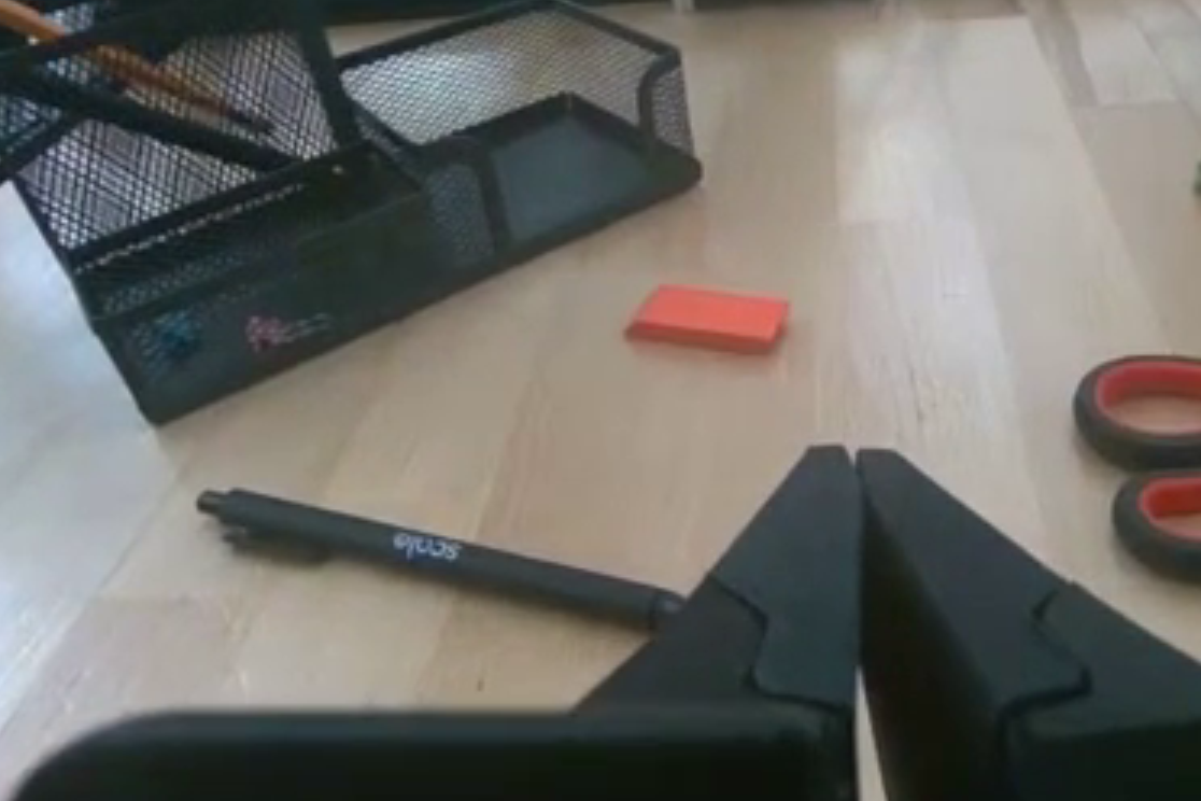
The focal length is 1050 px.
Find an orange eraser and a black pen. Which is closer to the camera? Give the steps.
Orange eraser: pixel (715, 321), depth ≈ 32.0 cm
Black pen: pixel (285, 531), depth ≈ 26.2 cm
Compare the depths: 26.2 < 32.0
Answer: black pen
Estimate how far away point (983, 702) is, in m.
0.064
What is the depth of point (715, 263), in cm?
35.8
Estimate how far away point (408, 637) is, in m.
0.241
